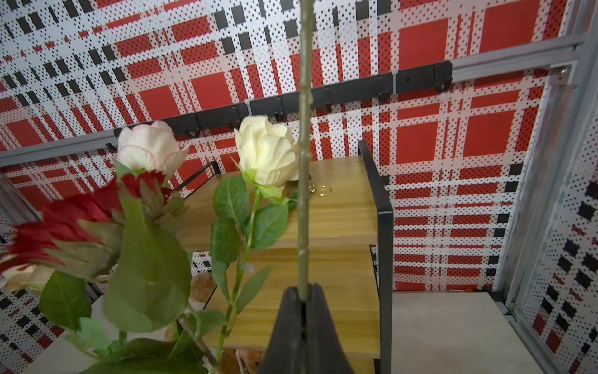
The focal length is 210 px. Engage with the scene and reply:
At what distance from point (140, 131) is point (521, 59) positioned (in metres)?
0.50

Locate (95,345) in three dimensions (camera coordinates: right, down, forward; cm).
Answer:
(-19.5, 14.2, 19.8)

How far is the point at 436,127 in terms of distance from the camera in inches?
14.71

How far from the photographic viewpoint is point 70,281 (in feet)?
0.63

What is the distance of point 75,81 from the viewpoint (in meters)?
0.41

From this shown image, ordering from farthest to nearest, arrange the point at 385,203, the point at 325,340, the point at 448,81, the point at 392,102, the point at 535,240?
the point at 535,240
the point at 392,102
the point at 448,81
the point at 385,203
the point at 325,340

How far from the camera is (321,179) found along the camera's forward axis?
30.8 cm

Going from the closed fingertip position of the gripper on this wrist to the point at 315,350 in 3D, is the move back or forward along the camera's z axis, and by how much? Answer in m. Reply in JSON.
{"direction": "back", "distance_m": 0.034}

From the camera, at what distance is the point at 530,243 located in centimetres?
40.4

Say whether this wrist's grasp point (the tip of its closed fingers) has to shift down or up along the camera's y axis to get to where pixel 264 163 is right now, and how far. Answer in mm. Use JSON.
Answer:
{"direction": "up", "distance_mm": 67}

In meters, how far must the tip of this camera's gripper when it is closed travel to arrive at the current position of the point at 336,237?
0.10

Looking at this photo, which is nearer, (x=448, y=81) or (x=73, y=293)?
(x=73, y=293)

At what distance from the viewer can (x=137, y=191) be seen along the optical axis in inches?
5.39

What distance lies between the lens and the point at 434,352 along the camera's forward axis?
0.39m

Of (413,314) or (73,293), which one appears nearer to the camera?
(73,293)

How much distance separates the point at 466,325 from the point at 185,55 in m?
0.72

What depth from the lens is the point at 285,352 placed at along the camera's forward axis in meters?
0.06

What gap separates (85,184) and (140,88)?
321mm

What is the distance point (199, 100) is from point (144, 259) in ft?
1.18

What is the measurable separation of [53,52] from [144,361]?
555 mm

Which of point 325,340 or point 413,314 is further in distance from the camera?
point 413,314

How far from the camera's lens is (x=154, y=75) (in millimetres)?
391

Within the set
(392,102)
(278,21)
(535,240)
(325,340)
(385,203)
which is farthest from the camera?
(535,240)

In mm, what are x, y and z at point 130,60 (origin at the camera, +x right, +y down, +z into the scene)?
(-313, -210, 384)

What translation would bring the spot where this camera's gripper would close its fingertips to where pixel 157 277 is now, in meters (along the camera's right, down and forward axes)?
(-0.086, 0.001, 0.029)

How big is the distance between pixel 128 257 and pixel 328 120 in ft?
1.15

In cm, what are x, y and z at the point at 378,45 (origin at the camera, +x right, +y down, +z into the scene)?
(12.2, -20.4, 33.0)
